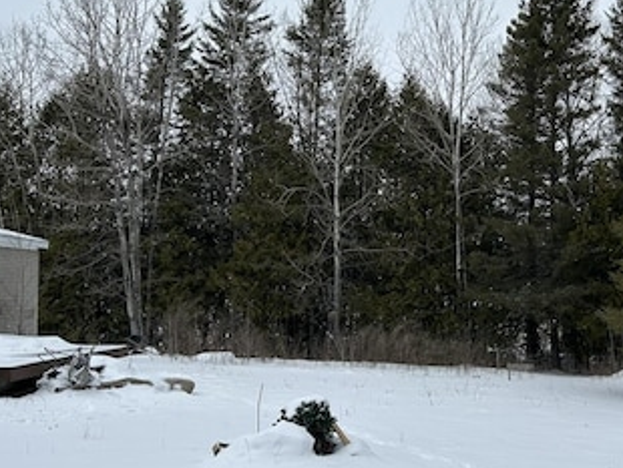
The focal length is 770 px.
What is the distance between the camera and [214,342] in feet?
67.2

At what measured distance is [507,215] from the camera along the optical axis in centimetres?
2158

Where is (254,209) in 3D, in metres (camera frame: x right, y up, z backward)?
(-1.58, 0.68, -22.54)

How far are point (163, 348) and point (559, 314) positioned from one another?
10.3m

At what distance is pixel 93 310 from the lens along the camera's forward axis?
25.4 metres

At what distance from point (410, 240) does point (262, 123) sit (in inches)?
257

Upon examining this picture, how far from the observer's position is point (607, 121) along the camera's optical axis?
23.0 m

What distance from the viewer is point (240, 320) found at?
72.6 ft

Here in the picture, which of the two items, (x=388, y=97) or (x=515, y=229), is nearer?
(x=515, y=229)

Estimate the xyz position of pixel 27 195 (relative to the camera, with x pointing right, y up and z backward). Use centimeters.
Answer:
(-975, 129, -2860)

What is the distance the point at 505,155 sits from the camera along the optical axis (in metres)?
21.2

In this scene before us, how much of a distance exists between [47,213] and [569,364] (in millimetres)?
18477

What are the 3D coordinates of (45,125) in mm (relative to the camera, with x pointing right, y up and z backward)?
(-9422, 3869, -29548)

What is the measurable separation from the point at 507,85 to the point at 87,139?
13095mm

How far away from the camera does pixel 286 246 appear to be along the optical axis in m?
22.5

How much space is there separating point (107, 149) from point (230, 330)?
600 cm

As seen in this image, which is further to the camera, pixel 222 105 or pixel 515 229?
pixel 222 105

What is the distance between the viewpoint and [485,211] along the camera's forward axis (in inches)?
863

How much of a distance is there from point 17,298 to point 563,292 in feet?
42.7

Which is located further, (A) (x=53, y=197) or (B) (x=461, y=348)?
(A) (x=53, y=197)

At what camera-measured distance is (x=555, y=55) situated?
21.1 m
